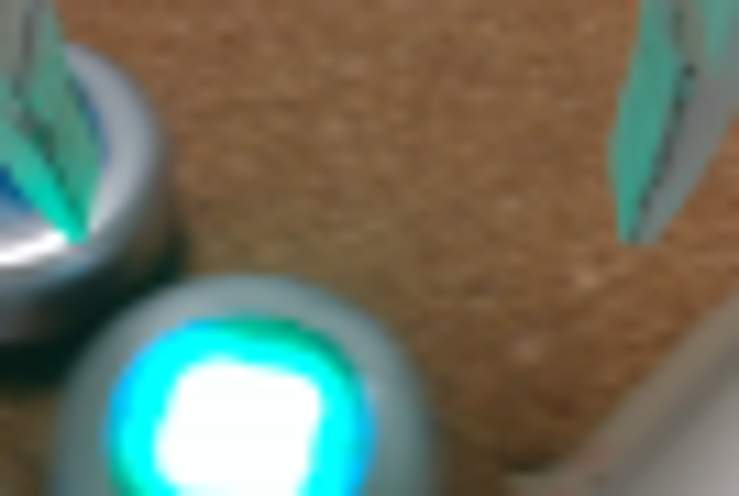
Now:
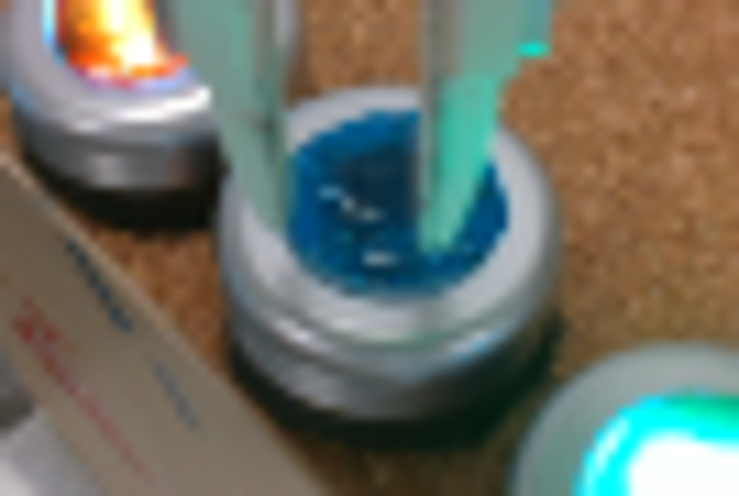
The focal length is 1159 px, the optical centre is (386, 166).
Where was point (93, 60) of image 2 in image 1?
out of view
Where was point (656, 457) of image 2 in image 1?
[189, 371]
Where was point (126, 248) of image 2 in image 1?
out of view
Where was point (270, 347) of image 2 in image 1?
out of view
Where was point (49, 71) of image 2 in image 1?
out of view
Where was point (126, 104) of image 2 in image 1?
out of view
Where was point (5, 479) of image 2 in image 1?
out of view
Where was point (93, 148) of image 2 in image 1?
out of view
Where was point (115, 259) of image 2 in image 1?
out of view
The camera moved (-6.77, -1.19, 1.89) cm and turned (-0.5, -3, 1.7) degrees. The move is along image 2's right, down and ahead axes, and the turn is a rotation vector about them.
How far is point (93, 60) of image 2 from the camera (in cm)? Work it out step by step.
Match in image 1: out of view, so can't triangulate
Depth ~ 24.8 cm
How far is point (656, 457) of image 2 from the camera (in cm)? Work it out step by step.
Match in image 1: (189, 371)
Lens distortion: small
Without the rotation = (189, 371) rotated by (0.5, 3, -1.7) degrees = (257, 364)
Parallax in x = 257 - 656 = -399 px
Pixels from centre = 257 - 386 = -129 px
Depth = (focal length * move right - pixels from centre * move ahead) / parallax = (1159 * (-6.77) - (-129) * 1.89) / (-399) = (-7846.43 - (-243.81)) / (-399) = -7602.62 / (-399) = 19.1 cm
